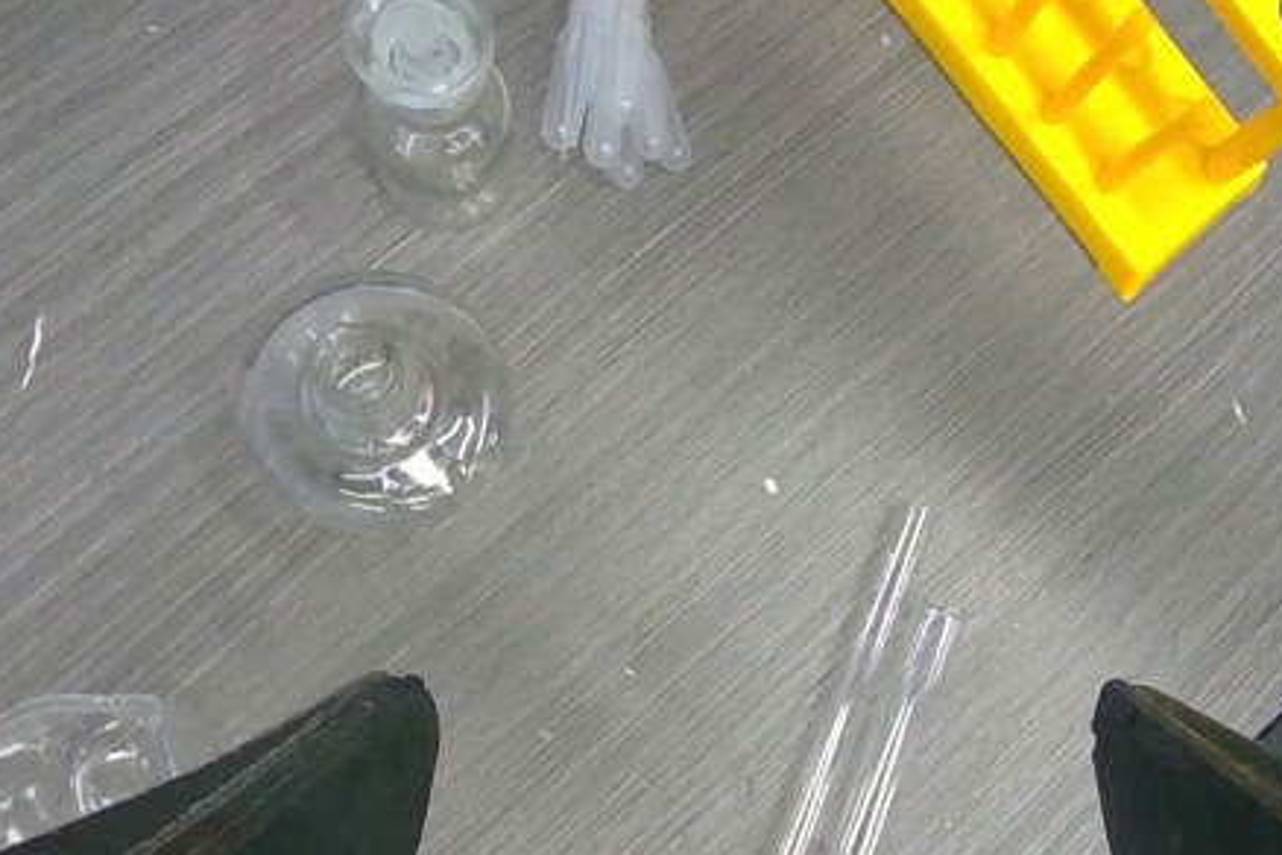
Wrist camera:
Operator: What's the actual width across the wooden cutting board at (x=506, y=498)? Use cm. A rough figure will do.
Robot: I can't tell, because I don't see any wooden cutting board.
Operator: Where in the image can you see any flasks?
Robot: (x=376, y=402)
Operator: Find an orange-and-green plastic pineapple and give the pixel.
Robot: I can't find the orange-and-green plastic pineapple in this picture.
